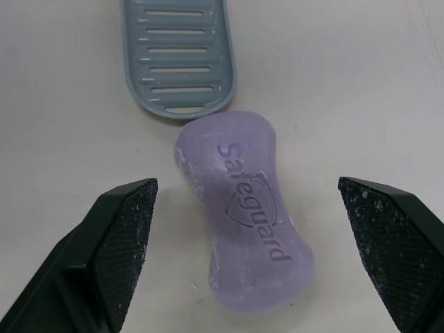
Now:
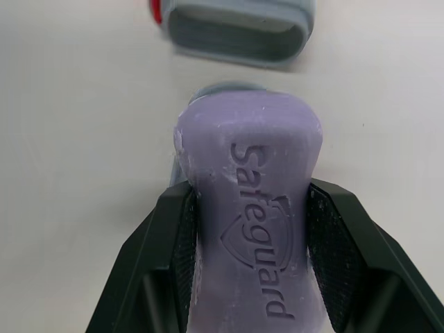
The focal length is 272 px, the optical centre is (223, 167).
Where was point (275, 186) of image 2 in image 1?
moved
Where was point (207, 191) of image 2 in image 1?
moved
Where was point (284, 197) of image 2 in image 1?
moved
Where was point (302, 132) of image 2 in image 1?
moved
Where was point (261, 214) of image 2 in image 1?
moved
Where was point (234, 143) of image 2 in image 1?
moved
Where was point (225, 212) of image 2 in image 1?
moved
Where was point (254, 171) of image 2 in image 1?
moved
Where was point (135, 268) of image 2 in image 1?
on the gripper
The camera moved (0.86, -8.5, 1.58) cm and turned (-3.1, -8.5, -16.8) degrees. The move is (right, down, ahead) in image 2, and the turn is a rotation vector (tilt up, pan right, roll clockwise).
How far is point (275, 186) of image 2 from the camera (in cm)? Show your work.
In image 1: it moved, so can't triangulate
Depth ≈ 7.9 cm
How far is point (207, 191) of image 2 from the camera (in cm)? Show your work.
In image 1: it moved, so can't triangulate
Depth ≈ 8.1 cm
